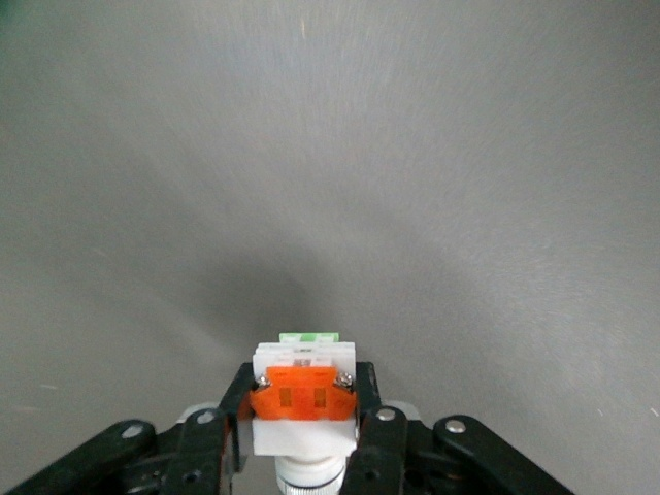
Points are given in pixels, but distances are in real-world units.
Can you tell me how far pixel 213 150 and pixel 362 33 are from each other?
0.084 m

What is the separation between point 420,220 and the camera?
0.605 ft

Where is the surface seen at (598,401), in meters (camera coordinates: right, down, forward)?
(0.130, 0.073, 0.194)

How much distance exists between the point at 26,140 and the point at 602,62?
26.4cm

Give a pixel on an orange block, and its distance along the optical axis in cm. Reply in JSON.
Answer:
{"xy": [304, 392], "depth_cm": 13.9}

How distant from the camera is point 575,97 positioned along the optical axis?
0.558 ft

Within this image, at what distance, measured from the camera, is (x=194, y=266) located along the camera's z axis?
0.646 ft

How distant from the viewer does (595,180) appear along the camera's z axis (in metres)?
0.176

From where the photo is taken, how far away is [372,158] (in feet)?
0.593

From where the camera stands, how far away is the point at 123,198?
19.3cm

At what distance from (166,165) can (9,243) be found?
9.5 centimetres

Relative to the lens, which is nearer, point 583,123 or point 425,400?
point 583,123

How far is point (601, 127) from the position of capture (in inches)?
6.75

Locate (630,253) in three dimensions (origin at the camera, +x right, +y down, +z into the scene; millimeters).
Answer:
(135, 1, 180)

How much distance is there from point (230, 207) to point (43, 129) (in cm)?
9.8

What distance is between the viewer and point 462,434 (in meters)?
0.105
